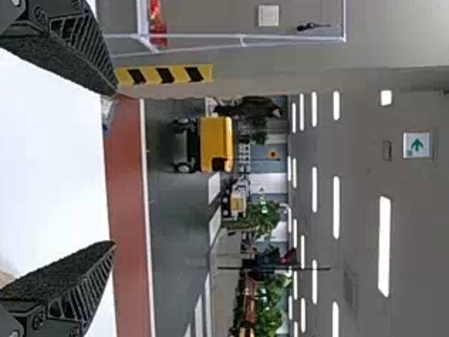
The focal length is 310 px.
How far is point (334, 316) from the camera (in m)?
6.375
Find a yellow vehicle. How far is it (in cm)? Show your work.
Pixel: (205, 134)
Edges: (203, 117), (203, 171)
Size in the image = 171 - 117 = 54 px
Actual size ≈ 71.0 cm
Depth = focal length × actual size / size in the image = 310 × 71.0 / 54 = 407.6 cm
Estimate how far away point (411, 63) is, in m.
1.832
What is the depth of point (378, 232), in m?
4.098
